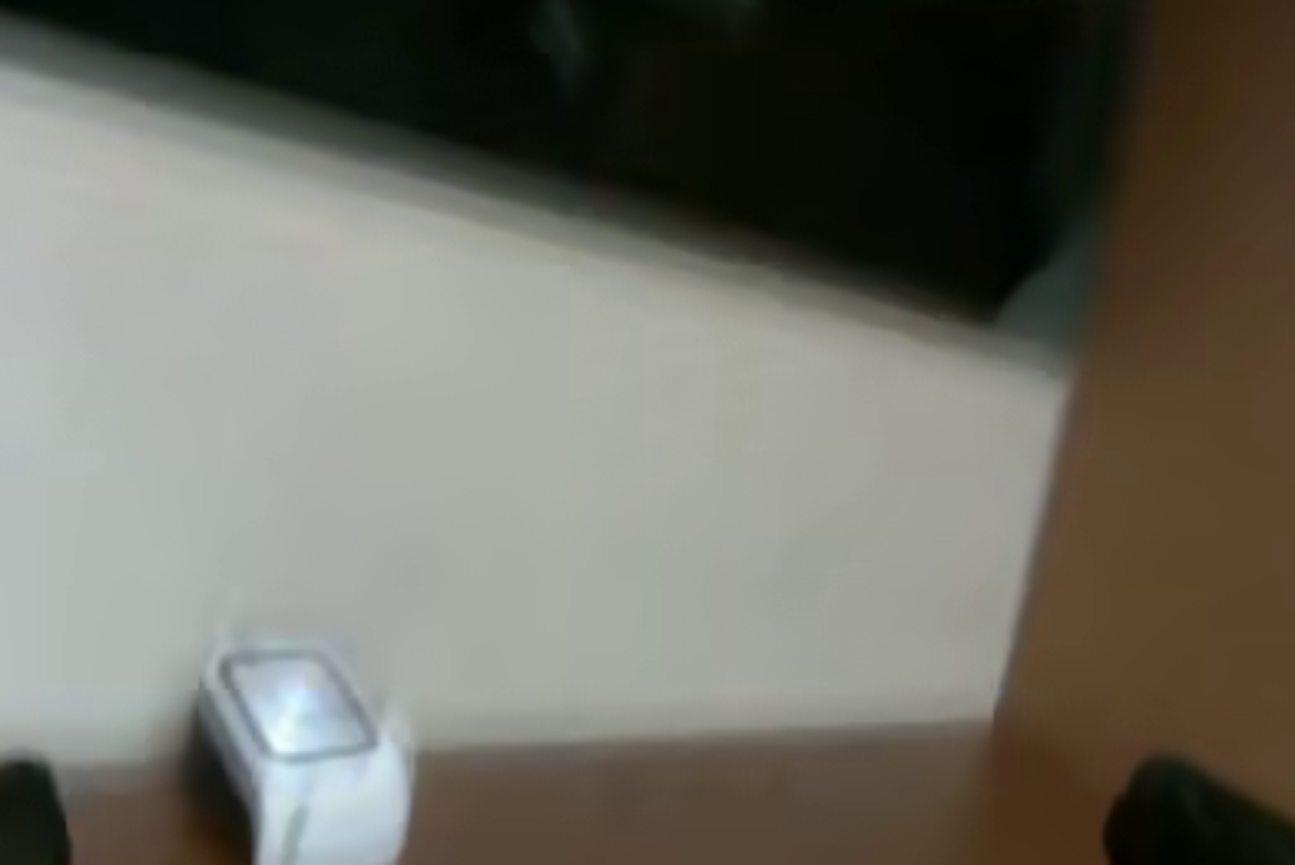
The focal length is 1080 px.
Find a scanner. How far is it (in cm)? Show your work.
Pixel: (306, 763)
Edge pixels: (229, 786), (405, 726)
Span in pixels = √((405 - 229)² + (786 - 726)²) = 186 px
Real span ≈ 9.1 cm
Depth = focal length · real span / span in pixels = 1080 · 9.1 / 186 = 52.8 cm
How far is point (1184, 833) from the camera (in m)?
0.080
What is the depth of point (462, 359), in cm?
68.1
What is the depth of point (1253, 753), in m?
0.892
